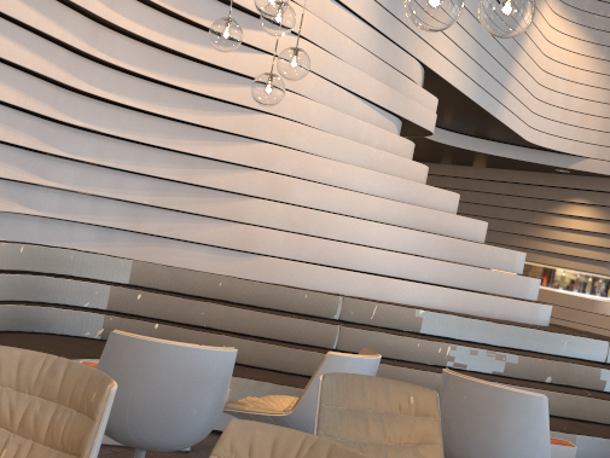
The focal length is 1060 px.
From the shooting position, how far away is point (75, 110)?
5789 mm

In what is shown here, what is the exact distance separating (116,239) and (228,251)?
74cm

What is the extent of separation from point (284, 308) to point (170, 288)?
30.4 inches

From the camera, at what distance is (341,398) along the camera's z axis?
165 inches

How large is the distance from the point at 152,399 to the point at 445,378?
1632 mm

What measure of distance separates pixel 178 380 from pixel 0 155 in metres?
1.82

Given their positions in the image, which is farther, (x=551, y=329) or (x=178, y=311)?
(x=551, y=329)

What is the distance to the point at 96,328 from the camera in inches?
256

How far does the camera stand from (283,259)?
7.21m

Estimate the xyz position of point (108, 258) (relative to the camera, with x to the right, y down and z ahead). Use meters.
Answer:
(-1.23, 0.18, 6.59)

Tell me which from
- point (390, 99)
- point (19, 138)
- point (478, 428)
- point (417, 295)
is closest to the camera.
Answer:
point (478, 428)

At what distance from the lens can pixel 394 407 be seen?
4.32 m

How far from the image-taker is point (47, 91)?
5.44 m

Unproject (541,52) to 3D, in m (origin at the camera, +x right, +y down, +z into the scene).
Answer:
(2.87, -2.15, 13.33)

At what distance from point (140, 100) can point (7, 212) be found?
1.01m

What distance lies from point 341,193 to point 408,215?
0.70 m

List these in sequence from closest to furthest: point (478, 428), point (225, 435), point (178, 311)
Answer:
point (225, 435)
point (478, 428)
point (178, 311)

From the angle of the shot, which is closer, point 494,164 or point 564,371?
point 564,371

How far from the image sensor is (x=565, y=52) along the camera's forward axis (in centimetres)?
1384

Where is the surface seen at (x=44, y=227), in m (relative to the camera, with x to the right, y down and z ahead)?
(-1.56, -0.01, 6.28)

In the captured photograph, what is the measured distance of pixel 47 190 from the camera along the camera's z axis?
6.12 metres

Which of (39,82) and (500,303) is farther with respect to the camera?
(500,303)

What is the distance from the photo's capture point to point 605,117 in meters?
14.1
